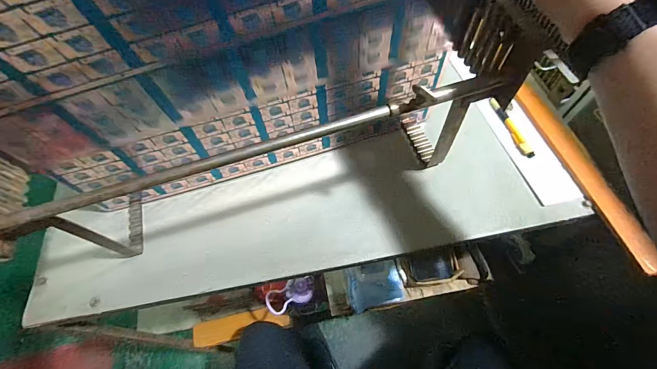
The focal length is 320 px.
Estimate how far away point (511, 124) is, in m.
0.496
